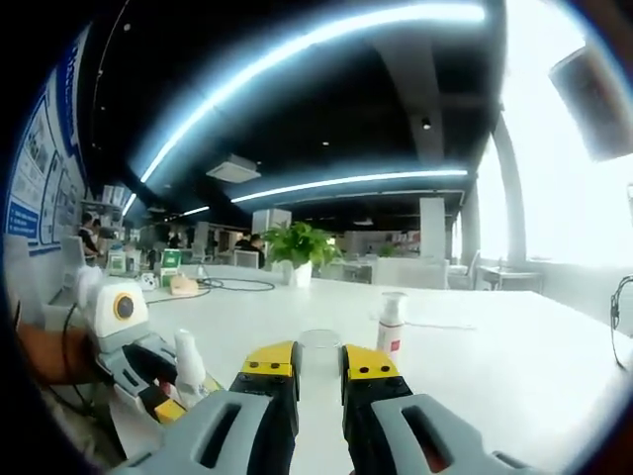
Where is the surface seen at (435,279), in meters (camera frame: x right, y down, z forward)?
(0.627, 0.202, 1.073)

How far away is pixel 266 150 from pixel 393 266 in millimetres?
3013

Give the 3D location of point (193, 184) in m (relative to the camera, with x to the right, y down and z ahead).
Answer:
(-3.125, -1.408, 4.108)

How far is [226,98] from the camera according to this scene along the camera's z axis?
1.955 metres

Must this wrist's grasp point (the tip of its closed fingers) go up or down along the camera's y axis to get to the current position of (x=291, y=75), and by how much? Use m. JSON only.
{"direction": "up", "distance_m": 1.889}

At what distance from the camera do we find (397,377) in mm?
68

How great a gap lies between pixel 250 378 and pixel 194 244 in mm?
5815

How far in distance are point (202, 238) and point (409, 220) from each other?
555.7 cm

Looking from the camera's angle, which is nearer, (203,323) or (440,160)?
(203,323)

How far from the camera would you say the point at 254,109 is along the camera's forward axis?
223.4 cm

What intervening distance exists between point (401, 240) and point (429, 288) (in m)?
4.254

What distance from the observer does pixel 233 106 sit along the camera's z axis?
2.123 metres

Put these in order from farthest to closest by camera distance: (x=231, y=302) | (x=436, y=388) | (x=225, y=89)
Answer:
(x=225, y=89), (x=231, y=302), (x=436, y=388)

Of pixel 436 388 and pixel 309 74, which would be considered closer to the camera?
pixel 436 388

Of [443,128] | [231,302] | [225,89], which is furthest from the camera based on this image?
[443,128]

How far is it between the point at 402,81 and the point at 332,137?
4.685 ft

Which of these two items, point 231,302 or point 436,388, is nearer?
point 436,388

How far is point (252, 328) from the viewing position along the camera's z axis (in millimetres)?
422

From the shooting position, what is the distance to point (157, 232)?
4337 millimetres

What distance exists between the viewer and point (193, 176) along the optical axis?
3785 millimetres

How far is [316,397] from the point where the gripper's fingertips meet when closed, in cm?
14.9

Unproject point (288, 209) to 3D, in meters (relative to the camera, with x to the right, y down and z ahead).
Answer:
(-1.038, -0.967, 5.714)

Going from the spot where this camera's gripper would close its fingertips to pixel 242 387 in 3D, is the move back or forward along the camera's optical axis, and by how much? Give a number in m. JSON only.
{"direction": "back", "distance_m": 0.068}

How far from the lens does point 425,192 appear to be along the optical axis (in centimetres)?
461.2

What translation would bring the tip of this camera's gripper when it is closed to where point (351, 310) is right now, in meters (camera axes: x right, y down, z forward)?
(0.070, 0.152, 0.508)

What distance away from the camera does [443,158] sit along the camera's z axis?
10.022 feet

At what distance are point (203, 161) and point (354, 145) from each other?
2.828 metres
